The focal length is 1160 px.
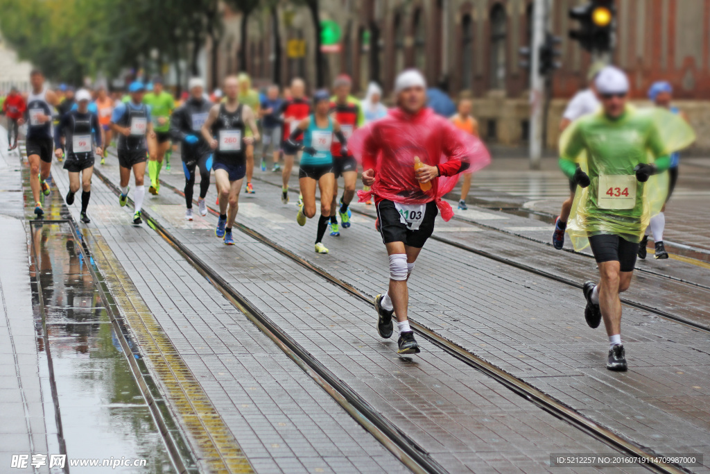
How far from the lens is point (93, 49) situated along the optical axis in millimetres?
78938

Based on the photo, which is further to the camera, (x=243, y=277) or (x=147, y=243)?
(x=147, y=243)

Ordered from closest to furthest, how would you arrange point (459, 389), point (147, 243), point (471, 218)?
point (459, 389) → point (147, 243) → point (471, 218)

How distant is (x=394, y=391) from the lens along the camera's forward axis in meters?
6.64

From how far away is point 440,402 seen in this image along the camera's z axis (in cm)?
641

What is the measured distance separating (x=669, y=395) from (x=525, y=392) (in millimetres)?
826

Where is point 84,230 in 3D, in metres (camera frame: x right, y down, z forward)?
(-3.32, -0.09, 14.23)

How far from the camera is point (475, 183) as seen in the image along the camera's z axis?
78.6ft

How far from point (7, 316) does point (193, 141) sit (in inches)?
280

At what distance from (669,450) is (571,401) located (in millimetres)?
940

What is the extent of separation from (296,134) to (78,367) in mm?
6339

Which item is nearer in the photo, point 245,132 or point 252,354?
point 252,354

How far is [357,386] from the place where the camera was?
6.72 m

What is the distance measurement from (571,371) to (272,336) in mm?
2145

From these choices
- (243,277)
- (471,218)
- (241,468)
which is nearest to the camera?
(241,468)

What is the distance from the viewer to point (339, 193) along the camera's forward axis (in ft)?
71.9

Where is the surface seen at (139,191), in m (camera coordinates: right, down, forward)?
(-2.81, -0.59, 15.11)

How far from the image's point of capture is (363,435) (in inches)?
227

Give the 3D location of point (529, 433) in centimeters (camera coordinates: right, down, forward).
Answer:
(88, 99, 583)

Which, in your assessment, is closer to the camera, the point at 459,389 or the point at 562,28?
the point at 459,389

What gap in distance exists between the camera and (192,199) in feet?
54.4

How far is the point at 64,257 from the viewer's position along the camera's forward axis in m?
11.9

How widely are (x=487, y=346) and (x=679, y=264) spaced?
5128mm
